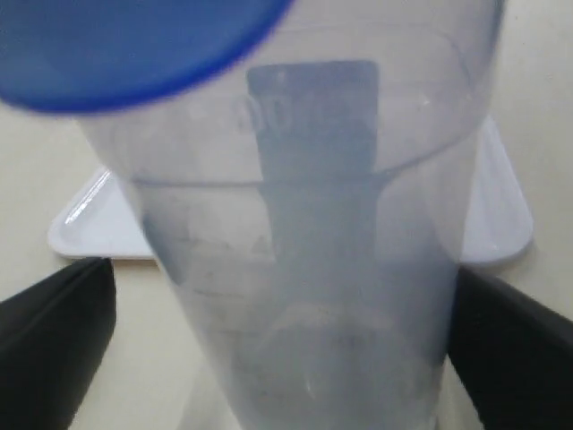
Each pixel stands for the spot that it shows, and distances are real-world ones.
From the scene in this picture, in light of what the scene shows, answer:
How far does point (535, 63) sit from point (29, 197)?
0.380 m

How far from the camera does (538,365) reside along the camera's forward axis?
81 millimetres

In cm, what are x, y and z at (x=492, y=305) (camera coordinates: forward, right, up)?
(9.7, 4.5, -2.4)

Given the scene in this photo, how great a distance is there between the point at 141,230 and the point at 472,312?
19.2cm

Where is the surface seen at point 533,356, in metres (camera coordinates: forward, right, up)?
(0.083, 0.046, -0.030)

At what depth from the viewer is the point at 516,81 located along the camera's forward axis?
32.2 centimetres

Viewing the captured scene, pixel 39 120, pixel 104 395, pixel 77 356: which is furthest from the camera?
pixel 39 120

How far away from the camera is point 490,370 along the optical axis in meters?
0.098

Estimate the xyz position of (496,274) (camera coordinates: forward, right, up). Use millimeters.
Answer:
(193, 92, -34)

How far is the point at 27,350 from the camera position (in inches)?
3.23

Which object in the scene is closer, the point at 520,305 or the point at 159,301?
the point at 520,305

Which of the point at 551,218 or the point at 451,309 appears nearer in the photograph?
the point at 451,309

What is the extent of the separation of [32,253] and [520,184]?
27.2 centimetres

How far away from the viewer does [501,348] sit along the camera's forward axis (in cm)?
9.4

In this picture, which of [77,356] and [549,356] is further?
[77,356]

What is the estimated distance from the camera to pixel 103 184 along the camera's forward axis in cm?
29.5

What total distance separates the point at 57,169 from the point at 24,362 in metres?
0.275

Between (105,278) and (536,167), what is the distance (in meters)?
0.228

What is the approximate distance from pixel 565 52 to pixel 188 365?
1.160 ft

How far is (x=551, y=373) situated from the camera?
7.7 cm

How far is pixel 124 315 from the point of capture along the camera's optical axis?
0.207 metres

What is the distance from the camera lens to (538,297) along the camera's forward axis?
0.181 m

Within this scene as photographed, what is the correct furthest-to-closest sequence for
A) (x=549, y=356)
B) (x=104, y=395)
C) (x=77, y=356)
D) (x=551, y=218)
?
(x=551, y=218), (x=104, y=395), (x=77, y=356), (x=549, y=356)
